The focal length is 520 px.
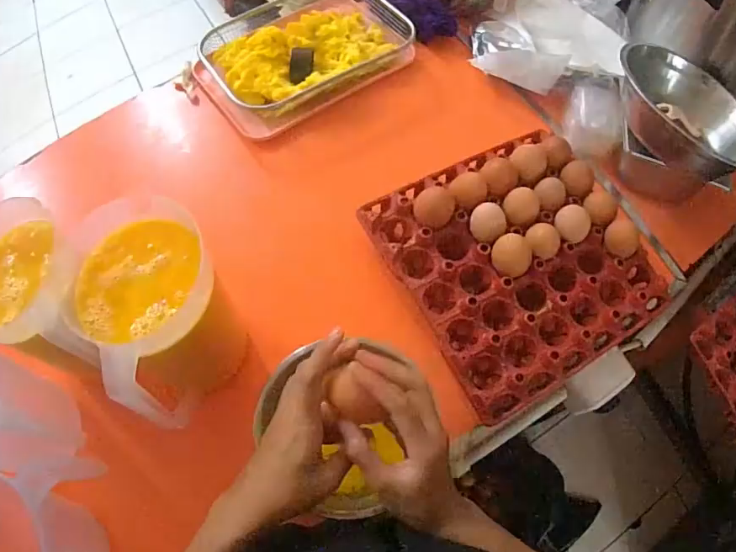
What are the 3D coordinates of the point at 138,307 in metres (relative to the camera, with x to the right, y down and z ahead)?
(-0.185, 0.024, 0.389)

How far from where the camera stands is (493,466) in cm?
125.3

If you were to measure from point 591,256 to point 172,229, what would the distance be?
45.9 cm

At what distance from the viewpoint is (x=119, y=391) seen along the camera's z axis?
0.337m

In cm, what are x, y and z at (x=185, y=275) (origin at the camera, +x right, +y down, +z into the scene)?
(-14.7, -0.1, 39.9)

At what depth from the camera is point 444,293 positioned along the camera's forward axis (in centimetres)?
56.1

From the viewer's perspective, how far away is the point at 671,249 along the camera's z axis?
671mm

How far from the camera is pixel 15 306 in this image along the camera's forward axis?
15.12 inches

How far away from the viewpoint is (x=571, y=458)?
4.270ft

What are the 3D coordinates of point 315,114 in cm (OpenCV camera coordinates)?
(-7.4, -22.7, 69.9)

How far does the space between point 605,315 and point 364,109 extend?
422 mm

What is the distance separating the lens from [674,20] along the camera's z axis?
25.00 inches

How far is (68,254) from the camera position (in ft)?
1.321

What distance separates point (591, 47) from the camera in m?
0.708
